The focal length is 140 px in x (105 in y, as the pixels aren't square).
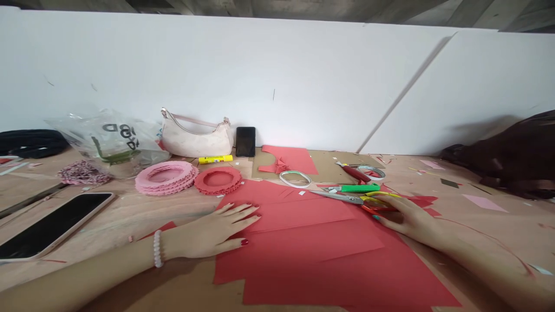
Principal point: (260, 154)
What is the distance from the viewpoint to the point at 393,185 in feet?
1.416

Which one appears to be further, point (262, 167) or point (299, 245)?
point (262, 167)

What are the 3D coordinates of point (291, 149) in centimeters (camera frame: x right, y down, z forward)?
(13.7, -2.9, 59.4)

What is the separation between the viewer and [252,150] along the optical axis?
540 mm

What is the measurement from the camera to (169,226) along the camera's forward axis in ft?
0.880

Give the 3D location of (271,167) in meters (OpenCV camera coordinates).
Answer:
(0.036, 0.060, 0.460)

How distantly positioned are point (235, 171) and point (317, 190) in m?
0.249

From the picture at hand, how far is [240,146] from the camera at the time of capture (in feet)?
1.782

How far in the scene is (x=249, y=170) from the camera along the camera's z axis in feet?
1.500

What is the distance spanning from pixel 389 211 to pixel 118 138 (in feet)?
2.444

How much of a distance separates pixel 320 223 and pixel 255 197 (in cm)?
16.1

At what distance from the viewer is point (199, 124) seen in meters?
0.546

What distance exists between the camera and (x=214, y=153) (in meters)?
0.487

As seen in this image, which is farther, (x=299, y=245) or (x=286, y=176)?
(x=286, y=176)

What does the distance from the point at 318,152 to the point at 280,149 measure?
0.553 feet

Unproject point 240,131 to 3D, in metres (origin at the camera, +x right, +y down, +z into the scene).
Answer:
(-0.082, -0.126, 0.547)

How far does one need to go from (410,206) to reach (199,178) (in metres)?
0.496

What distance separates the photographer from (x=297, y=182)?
0.406 metres

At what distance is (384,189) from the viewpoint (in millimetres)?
413

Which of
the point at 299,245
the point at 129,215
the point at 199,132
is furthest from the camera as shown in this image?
the point at 199,132

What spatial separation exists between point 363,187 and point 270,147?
1.197 feet

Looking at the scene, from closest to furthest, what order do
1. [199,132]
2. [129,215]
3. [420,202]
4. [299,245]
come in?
[299,245] < [129,215] < [420,202] < [199,132]
